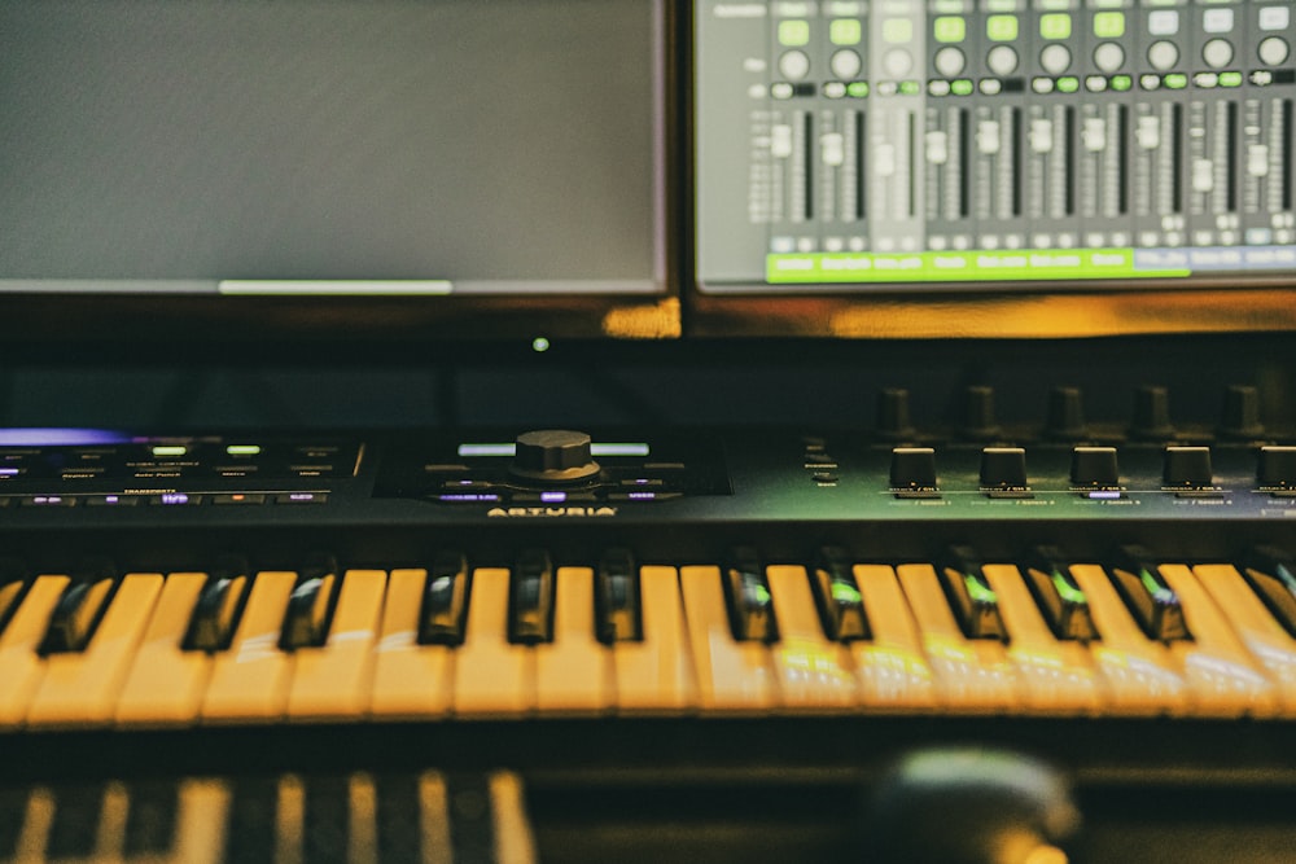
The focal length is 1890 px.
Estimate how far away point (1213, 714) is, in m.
0.51
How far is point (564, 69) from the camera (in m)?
0.64
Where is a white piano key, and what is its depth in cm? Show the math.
Pixel: (97, 662)
Edges: (51, 726), (160, 574)
Apparent span = √((160 - 51)² + (726 - 574)²) = 187 px
True span ≈ 5.2 cm
Depth = focal length · true span / apparent span = 1890 · 5.2 / 187 = 52.6 cm
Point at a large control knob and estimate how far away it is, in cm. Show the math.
Pixel: (554, 456)
Edges: (513, 455), (598, 463)
Apparent span = √((598 - 513)² + (463 - 455)²) = 85 px
True span ≈ 2.7 cm
Depth = focal length · true span / apparent span = 1890 · 2.7 / 85 = 60.0 cm
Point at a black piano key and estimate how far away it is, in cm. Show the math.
Pixel: (617, 599)
Edges: (616, 549), (618, 641)
Apparent span = √((618 - 616)² + (641 - 549)²) = 92 px
True span ≈ 2.7 cm
Depth = focal length · true span / apparent span = 1890 · 2.7 / 92 = 55.5 cm
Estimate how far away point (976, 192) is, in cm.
64.5
